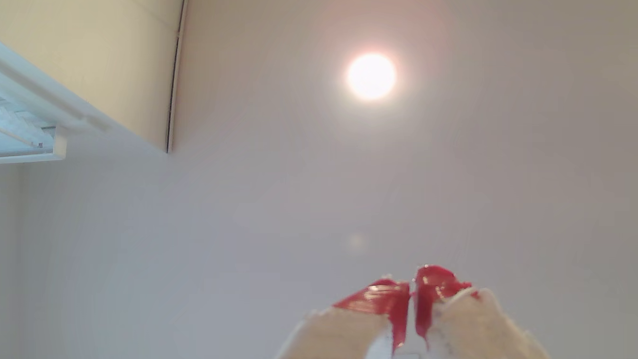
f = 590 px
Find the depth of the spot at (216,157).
25.4 in, roughly.
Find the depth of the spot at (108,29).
20.2 in, roughly.
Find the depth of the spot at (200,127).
25.7 in, roughly.
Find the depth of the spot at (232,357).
23.9 in, roughly.
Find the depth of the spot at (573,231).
22.5 in, roughly.
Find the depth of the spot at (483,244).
23.1 in, roughly.
